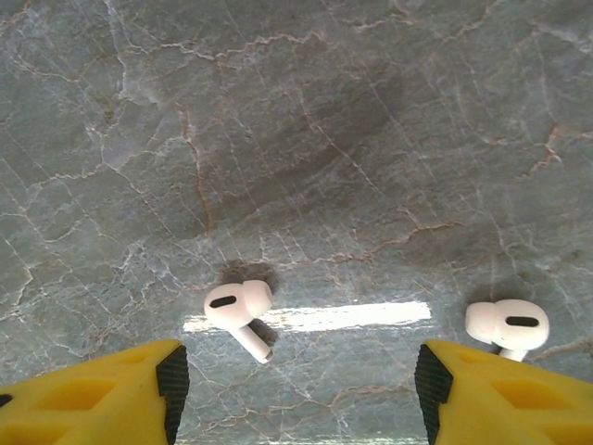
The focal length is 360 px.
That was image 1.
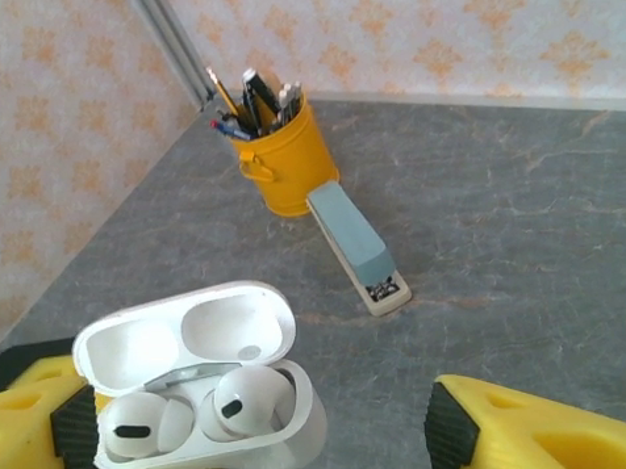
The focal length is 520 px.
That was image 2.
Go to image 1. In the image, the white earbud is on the right.
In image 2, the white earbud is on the left.
